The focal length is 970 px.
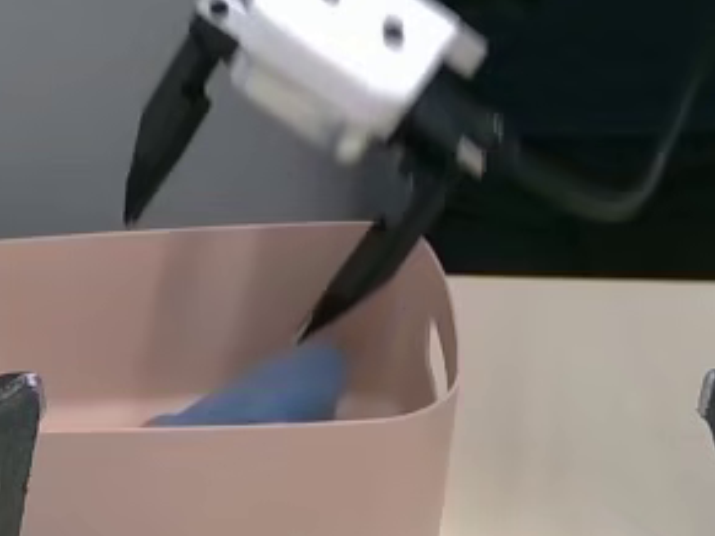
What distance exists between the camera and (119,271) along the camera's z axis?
1.471ft

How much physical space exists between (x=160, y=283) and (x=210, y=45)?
0.625ft

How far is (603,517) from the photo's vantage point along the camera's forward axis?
0.400m

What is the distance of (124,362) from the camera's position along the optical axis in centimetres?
46.4

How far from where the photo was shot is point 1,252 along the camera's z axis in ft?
1.453

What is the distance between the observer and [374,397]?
0.456m

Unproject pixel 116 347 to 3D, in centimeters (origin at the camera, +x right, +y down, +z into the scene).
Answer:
(-11.7, 3.8, 46.2)

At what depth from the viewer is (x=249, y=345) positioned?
46.0cm

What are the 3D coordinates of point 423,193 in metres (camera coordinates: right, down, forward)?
(0.020, -0.023, 0.306)

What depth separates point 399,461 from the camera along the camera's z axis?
312mm

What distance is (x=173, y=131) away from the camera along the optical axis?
12.09 inches

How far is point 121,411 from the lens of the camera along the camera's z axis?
0.469 meters

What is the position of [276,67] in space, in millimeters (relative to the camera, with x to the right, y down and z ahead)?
(-23, -54, 266)
